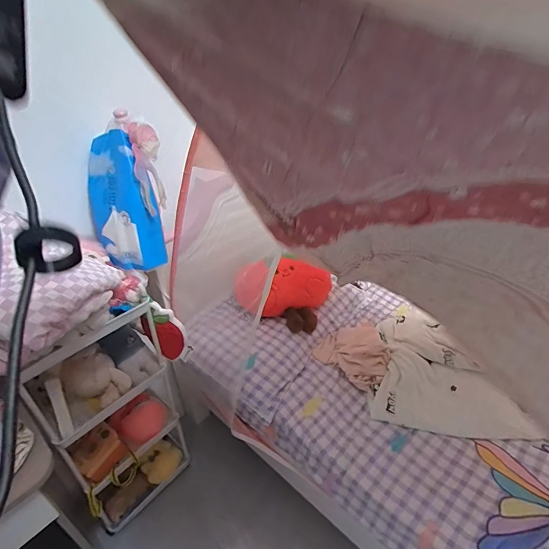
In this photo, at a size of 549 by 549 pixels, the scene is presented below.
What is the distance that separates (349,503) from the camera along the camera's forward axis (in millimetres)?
979

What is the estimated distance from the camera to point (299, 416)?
42.63 inches

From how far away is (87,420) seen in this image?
974mm

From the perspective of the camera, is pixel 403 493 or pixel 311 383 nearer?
pixel 403 493

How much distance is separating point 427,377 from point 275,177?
0.883 metres

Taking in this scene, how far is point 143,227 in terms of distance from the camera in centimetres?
101.4

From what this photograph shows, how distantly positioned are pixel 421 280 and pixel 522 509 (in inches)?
23.15

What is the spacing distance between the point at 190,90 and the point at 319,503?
1405 millimetres

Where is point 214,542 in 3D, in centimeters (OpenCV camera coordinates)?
(-21.1, 95.2, 130.1)

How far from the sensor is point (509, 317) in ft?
2.747

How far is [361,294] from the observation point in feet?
4.918

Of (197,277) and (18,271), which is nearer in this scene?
(18,271)

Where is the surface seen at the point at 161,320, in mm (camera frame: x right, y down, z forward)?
(-320, 130, 1035)

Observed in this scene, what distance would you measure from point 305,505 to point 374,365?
0.630 metres

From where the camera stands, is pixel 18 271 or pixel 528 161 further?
pixel 18 271

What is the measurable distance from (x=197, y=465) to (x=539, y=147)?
5.015 ft

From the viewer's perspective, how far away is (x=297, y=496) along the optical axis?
4.509ft

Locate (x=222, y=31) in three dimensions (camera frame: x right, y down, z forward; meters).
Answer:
(-0.048, -0.224, 0.337)

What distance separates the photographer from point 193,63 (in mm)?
378

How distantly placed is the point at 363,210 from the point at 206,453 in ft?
4.254

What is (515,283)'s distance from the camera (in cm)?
76.0

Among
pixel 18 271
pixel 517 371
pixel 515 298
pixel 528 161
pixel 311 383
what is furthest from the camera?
pixel 311 383

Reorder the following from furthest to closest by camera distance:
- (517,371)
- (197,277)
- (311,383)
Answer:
(197,277), (311,383), (517,371)
